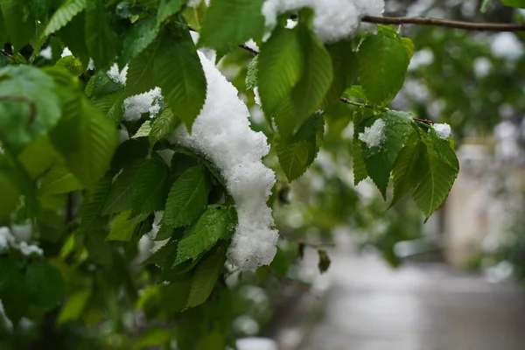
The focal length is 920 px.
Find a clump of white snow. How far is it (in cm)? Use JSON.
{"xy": [236, 166], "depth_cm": 77.7}
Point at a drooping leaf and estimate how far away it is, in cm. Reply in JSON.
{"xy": [311, 77], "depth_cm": 62.7}
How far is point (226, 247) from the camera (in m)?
0.76
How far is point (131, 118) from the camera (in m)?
0.87
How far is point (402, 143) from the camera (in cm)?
71.3
